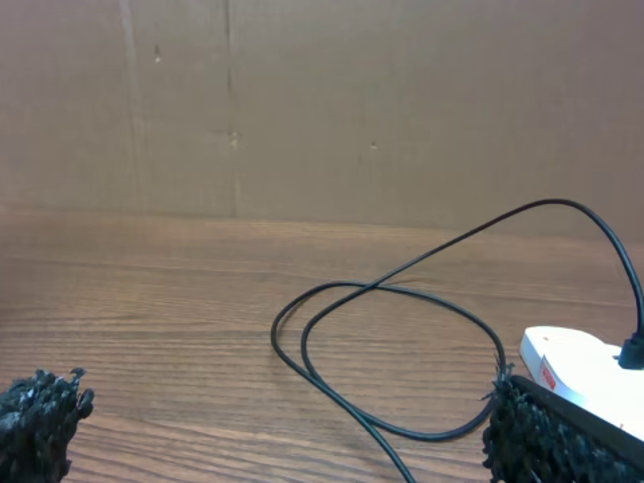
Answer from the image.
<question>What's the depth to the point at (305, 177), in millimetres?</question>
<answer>About 609 mm.</answer>
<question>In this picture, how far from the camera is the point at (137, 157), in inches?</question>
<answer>About 24.1 in.</answer>
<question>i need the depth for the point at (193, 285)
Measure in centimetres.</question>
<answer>About 47.6 cm.</answer>
